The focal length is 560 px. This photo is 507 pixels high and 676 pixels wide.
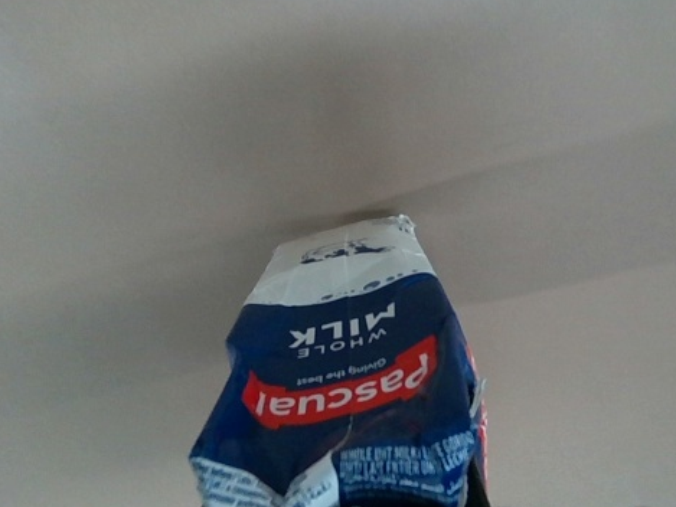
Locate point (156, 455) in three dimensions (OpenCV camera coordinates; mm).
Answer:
(-133, 149, 417)

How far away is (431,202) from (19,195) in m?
0.236

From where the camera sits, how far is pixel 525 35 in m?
0.270

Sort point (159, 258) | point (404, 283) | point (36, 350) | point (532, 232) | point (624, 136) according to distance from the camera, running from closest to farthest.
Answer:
point (404, 283)
point (624, 136)
point (532, 232)
point (159, 258)
point (36, 350)

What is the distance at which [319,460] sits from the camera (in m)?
0.114

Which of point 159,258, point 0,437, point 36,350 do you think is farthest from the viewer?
point 0,437

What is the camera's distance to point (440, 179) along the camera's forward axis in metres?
0.306

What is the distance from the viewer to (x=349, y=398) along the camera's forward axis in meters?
0.132

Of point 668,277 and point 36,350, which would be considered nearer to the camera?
point 668,277

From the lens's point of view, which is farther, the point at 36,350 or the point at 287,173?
the point at 36,350

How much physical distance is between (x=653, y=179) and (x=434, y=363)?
22.6cm

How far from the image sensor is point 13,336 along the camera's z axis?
1.253 feet

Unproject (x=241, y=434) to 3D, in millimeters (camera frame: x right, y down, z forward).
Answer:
(-22, 41, 128)

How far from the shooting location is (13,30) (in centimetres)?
29.8

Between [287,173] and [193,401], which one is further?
[193,401]

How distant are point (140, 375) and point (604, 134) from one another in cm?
32.6

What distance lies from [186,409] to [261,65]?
23.9 cm

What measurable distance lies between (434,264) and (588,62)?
135 millimetres

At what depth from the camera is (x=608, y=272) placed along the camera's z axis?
318mm

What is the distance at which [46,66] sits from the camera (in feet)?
0.998

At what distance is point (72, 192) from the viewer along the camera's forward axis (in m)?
0.333

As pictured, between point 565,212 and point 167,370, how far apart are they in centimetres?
27.3

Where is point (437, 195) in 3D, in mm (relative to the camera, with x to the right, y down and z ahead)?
(56, -33, 310)
